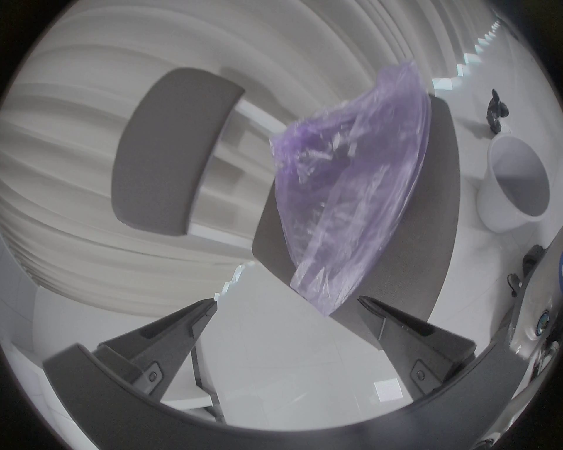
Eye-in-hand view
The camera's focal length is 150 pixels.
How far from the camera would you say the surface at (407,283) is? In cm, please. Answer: around 12.2 centimetres
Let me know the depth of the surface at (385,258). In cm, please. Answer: around 14.9 centimetres
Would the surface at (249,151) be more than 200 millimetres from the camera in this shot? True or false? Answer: true
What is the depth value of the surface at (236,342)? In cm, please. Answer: around 103.7 centimetres
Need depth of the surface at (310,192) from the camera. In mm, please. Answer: around 232 millimetres
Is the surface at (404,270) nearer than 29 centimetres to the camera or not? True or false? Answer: true
